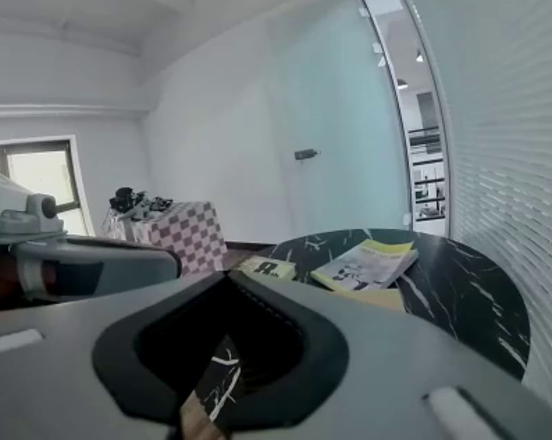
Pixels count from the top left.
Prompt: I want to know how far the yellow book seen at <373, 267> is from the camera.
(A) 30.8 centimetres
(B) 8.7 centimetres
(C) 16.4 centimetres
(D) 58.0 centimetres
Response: D

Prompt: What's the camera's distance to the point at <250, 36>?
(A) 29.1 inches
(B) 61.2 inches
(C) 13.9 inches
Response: B

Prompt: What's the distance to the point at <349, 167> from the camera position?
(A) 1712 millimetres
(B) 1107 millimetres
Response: A

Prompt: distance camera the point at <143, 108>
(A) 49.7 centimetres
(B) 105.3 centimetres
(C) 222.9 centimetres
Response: C

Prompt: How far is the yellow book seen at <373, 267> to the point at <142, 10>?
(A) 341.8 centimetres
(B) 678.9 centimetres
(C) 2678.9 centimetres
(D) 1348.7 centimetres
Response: A

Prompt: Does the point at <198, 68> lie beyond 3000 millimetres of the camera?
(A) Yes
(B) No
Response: B

